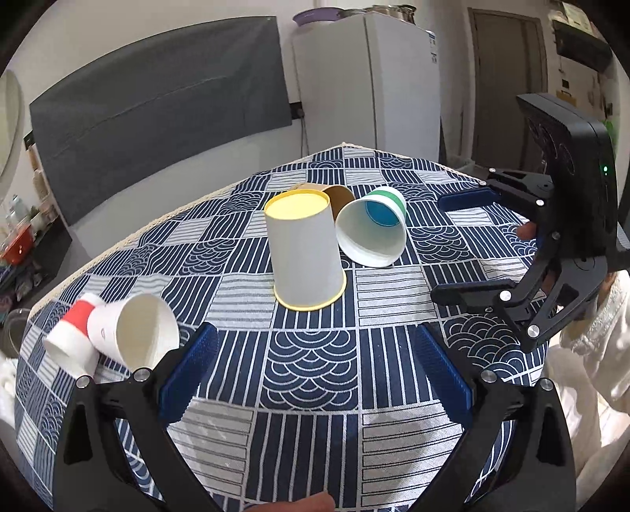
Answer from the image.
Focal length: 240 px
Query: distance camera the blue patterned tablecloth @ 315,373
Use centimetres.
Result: ~16.8 centimetres
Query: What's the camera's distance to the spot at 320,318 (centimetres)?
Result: ~20.9 centimetres
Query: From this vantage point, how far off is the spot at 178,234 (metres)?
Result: ~0.357 metres
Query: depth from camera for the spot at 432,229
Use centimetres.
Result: ~29.4 centimetres
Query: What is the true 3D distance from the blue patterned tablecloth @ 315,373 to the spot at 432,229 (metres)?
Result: ~0.237 metres
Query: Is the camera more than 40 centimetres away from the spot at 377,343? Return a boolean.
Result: false
